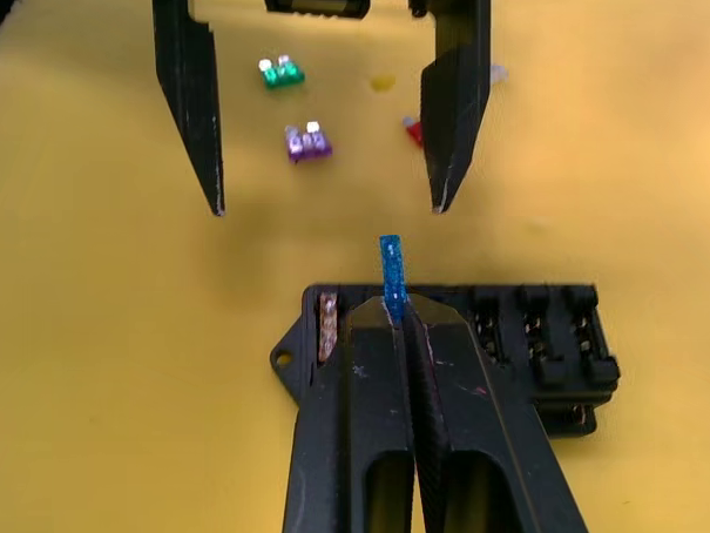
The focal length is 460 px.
camera to the spot at column 430, row 331 distance pls
Use cm. Number only.
=> 7.6
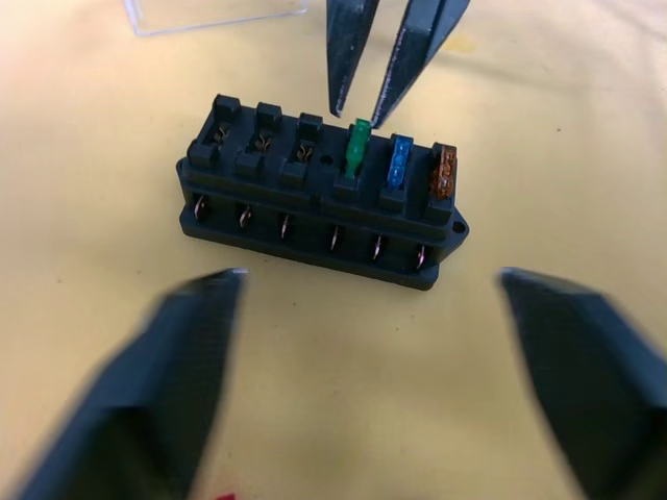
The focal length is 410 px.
camera to the spot at column 181, row 179 distance pls
Use cm. Number only.
=> 13.6
